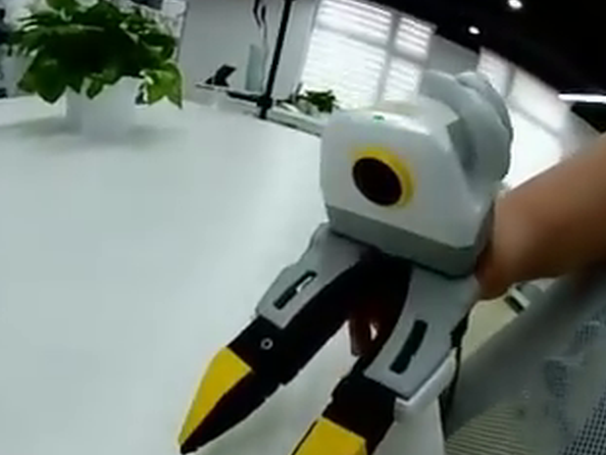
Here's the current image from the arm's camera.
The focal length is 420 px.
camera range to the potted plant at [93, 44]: 0.637 metres.
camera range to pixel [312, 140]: 1.530 metres.
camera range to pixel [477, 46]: 4.863 metres.
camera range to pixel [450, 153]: 0.150 metres.
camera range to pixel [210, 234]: 0.421 metres.
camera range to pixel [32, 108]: 0.917 metres.
